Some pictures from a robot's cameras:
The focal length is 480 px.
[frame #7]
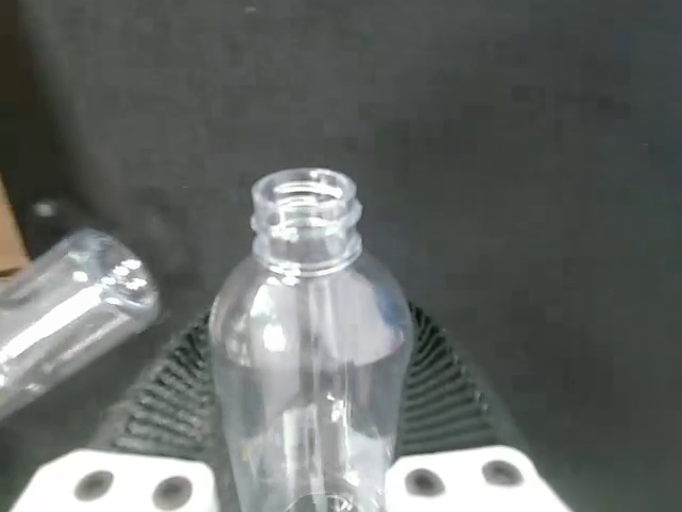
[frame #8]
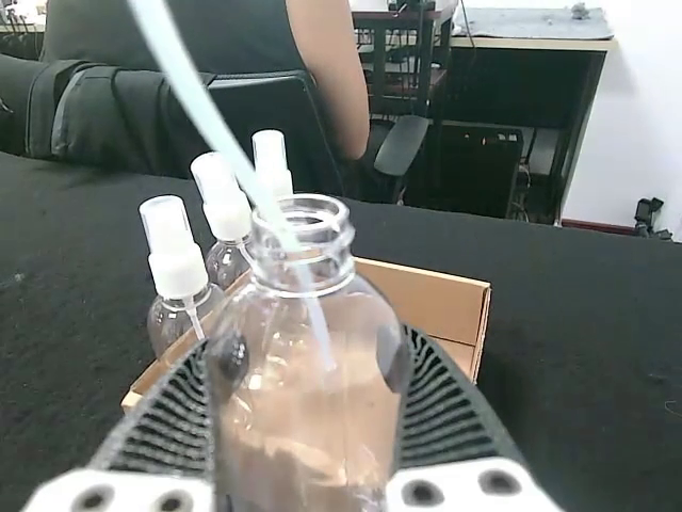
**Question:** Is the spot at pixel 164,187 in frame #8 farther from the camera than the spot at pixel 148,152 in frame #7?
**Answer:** Yes

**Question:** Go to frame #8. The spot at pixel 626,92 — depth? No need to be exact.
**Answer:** 158 cm

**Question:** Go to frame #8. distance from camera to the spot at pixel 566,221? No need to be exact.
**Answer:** 185 cm

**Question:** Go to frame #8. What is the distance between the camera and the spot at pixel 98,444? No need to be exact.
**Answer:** 27 cm

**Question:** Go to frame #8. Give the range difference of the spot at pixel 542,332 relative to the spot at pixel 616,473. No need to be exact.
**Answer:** 8 cm

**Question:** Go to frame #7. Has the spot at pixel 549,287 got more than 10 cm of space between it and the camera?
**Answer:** Yes

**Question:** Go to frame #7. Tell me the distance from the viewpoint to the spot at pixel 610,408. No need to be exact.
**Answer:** 22 cm

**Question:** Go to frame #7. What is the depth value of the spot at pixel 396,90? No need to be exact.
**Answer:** 20 cm

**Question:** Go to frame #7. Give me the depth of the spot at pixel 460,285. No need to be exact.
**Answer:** 21 cm

